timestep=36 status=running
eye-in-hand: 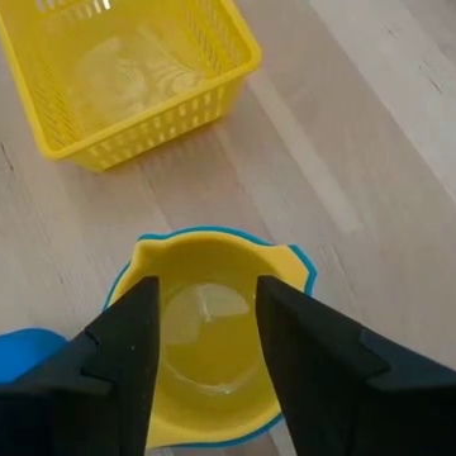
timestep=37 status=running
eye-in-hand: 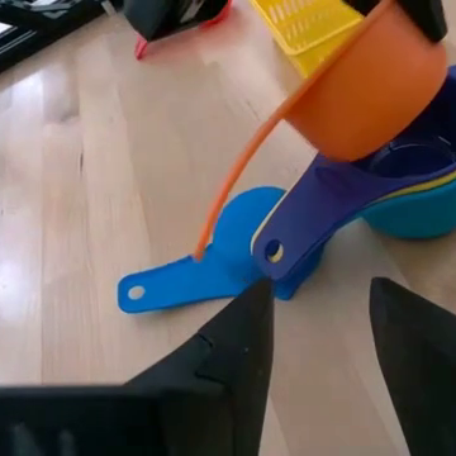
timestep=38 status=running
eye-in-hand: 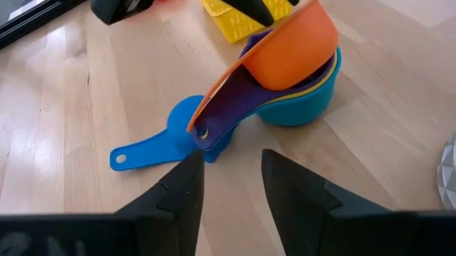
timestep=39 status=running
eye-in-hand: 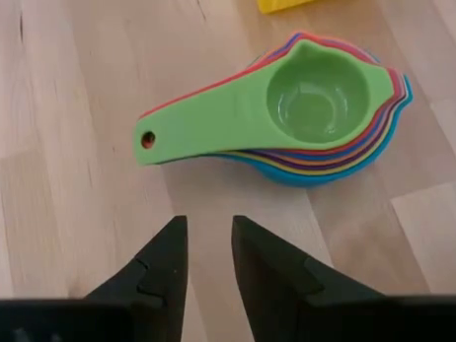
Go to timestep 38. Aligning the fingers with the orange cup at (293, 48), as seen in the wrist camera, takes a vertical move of 43 mm up.
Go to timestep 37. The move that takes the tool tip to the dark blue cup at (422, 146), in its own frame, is 69 mm right, 15 mm up and 150 mm forward.
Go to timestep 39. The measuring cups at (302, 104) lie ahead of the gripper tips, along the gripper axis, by 78 mm.
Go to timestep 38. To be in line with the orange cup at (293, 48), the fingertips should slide 43 mm right.
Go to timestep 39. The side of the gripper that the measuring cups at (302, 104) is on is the right.
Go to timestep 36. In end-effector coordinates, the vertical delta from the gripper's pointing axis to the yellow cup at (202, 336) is 66 mm down.
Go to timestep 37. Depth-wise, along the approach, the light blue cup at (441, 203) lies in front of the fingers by 93 mm.
